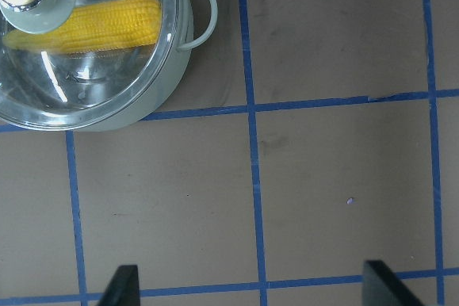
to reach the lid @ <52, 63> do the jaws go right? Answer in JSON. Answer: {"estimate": false}
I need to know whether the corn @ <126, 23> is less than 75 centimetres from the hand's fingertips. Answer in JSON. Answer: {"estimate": true}
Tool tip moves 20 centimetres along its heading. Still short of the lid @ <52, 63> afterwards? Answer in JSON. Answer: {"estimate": true}
